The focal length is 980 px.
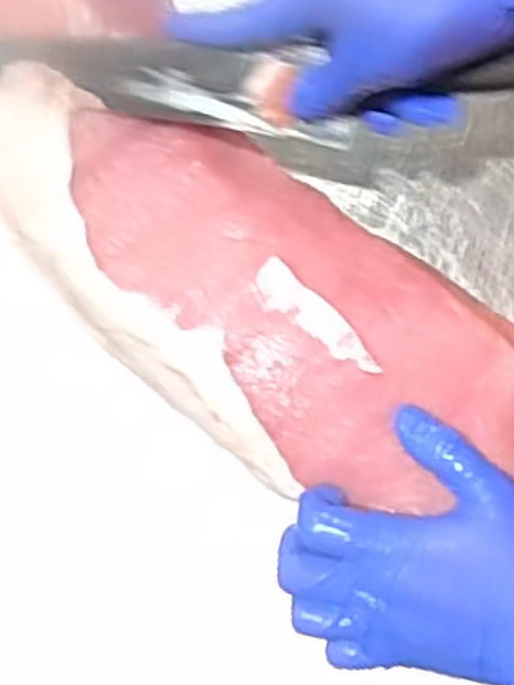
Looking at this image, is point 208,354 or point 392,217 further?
point 392,217

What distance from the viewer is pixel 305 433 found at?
0.476m

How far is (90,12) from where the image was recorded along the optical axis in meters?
0.511

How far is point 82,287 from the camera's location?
499mm

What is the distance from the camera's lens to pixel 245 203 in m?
0.488

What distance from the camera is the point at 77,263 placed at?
497 mm

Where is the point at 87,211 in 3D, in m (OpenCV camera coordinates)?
(-0.085, -0.067, 0.499)

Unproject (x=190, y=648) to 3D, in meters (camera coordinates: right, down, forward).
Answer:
(-0.034, 0.161, 0.534)

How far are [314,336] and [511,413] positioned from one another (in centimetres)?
10.4

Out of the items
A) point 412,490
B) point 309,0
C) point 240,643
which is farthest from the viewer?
point 240,643

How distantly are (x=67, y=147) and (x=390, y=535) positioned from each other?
249 mm

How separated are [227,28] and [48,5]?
111 millimetres

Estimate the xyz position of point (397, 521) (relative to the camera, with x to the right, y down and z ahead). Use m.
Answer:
(0.065, 0.082, 0.450)

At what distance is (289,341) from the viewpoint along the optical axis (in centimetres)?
47.5

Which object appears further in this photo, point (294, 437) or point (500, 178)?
point (500, 178)

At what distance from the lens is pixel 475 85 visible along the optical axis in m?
0.434

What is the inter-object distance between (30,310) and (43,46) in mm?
145

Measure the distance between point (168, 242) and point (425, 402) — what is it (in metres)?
0.150

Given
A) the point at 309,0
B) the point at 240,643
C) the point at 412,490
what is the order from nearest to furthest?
the point at 309,0
the point at 412,490
the point at 240,643

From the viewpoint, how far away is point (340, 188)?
0.543 m

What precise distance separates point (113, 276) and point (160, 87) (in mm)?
97

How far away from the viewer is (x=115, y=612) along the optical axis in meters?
0.540

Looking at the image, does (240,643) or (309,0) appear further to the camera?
(240,643)
